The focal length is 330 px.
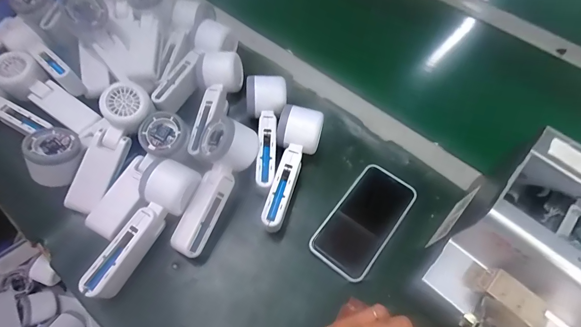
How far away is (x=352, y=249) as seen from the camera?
1.283 feet

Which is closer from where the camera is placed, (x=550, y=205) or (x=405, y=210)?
(x=550, y=205)

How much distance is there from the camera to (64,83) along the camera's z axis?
430 millimetres

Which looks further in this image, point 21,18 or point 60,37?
point 60,37

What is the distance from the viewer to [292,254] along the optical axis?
15.42 inches

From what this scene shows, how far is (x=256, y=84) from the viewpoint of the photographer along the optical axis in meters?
0.439

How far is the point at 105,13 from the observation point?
465 mm

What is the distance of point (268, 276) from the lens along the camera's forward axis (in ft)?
1.248

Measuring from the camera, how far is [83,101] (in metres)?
0.464

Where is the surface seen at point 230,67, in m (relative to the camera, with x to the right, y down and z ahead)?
(-0.082, -0.131, 0.452)

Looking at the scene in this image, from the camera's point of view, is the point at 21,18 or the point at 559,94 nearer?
the point at 21,18

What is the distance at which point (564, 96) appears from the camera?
551mm

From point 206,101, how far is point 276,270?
0.232 meters

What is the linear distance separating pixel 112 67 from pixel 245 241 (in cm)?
30.1

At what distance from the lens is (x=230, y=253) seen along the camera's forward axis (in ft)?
1.297

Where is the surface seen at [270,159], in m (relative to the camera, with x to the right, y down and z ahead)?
(-0.024, -0.005, 0.407)

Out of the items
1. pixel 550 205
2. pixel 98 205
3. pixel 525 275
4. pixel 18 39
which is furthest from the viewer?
pixel 18 39

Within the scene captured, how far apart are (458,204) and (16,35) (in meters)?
0.615

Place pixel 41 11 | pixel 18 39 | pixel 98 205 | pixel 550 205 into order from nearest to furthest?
pixel 550 205
pixel 98 205
pixel 18 39
pixel 41 11

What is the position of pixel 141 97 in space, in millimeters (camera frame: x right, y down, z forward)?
(-182, -80, 402)

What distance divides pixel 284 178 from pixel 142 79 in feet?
0.805

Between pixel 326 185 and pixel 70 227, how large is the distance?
32.6 cm

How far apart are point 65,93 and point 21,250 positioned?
0.403 m
